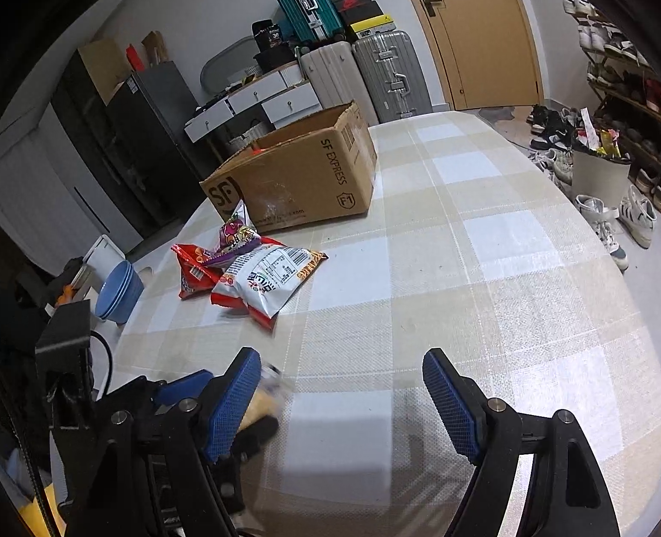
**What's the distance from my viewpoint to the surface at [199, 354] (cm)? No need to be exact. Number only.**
27

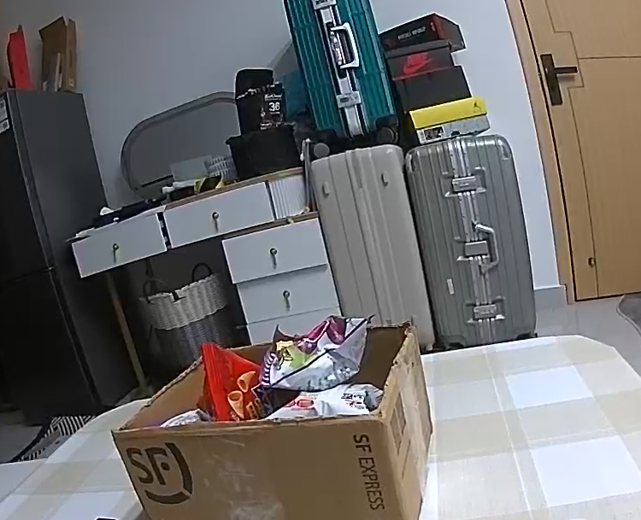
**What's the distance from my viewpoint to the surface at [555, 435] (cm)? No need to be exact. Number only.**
42

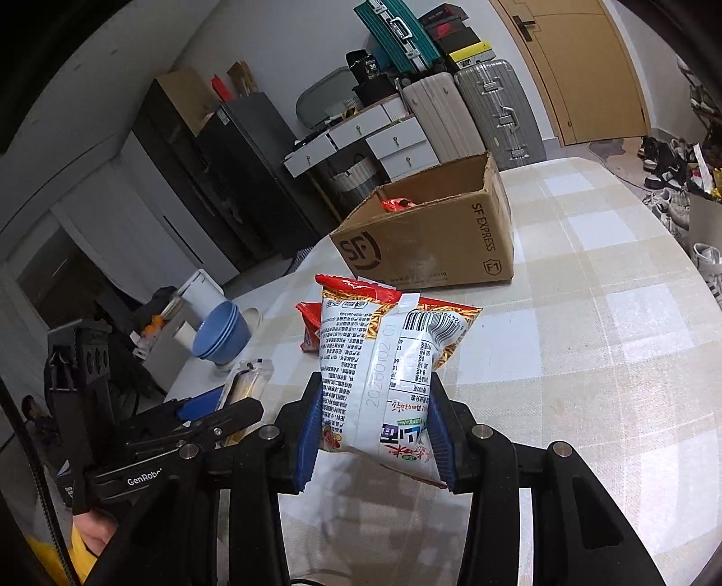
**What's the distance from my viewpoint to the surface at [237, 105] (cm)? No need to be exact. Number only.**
166

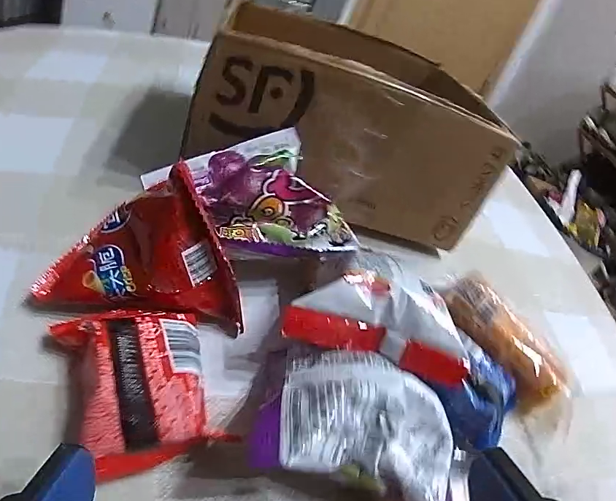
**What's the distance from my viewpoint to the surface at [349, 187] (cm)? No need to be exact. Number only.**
31

